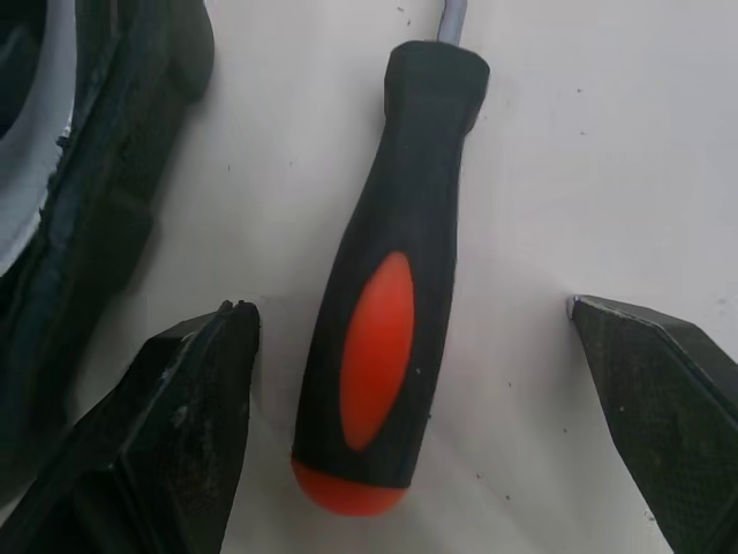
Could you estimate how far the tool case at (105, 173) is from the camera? The camera is separated from the tool case at (105, 173) by 7.5 cm.
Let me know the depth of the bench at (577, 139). From the viewpoint of this photo, the bench at (577, 139) is 10.7 cm away.
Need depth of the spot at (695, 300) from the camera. Seen from the camera, the spot at (695, 300) lies at a depth of 10.0 cm.
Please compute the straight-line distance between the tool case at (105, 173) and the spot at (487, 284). The distance of the tool case at (105, 173) from the spot at (487, 284) is about 7.7 cm.
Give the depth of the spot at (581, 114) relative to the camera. The spot at (581, 114) is at a depth of 10.8 cm.
